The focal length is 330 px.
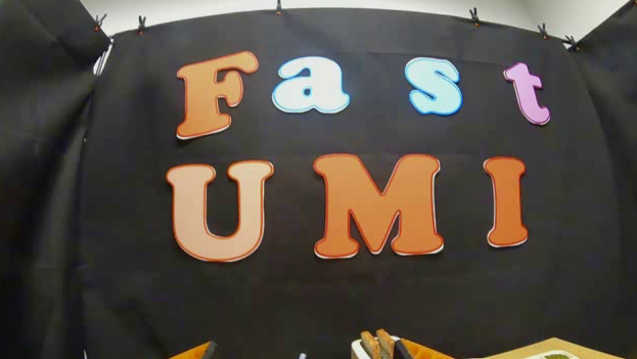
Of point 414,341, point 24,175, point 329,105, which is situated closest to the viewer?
point 24,175

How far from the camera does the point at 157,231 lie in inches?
32.53

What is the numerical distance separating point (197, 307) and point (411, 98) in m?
0.936

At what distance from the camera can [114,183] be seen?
85.3 centimetres

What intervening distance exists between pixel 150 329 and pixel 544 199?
1309mm

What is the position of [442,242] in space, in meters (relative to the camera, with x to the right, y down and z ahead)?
(0.343, 0.195, 0.868)

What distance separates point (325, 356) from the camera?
758mm

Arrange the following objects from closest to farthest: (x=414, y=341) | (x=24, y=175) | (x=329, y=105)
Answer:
1. (x=24, y=175)
2. (x=414, y=341)
3. (x=329, y=105)

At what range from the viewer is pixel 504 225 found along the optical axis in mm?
908

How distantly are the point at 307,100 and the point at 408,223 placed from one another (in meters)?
0.497

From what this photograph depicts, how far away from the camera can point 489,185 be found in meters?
0.939

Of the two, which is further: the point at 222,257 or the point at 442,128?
the point at 442,128

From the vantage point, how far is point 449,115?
3.278 feet

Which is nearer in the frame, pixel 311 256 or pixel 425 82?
pixel 311 256

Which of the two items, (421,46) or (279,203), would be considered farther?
(421,46)

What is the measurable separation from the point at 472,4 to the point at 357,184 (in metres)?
1.515

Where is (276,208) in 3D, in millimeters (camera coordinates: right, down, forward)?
(-109, 84, 862)

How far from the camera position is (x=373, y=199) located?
34.74 inches

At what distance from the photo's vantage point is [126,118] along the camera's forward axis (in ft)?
3.012

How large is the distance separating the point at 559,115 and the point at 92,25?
176.6 centimetres

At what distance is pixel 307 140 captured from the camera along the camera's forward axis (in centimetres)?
92.8

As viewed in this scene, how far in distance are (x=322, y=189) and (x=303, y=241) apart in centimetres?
16.5

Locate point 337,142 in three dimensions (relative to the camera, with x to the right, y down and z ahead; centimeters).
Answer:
(5.4, -11.9, 93.2)
